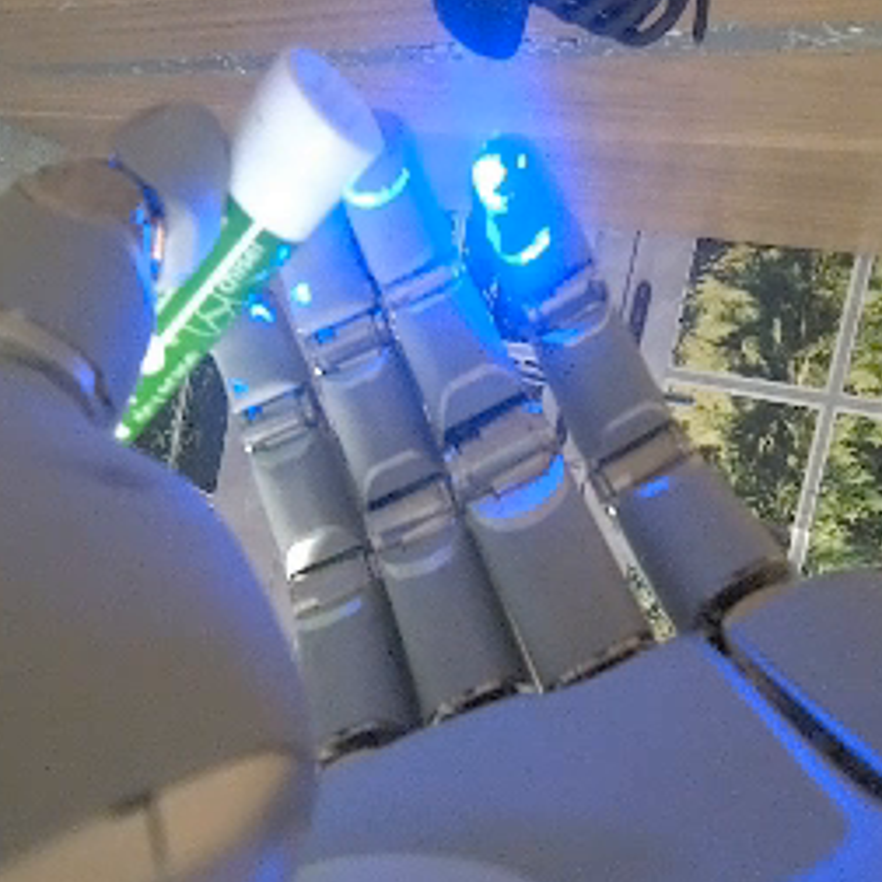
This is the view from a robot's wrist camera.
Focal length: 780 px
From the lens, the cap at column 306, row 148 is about 118 millimeters away.
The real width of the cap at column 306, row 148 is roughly 24 millimeters.
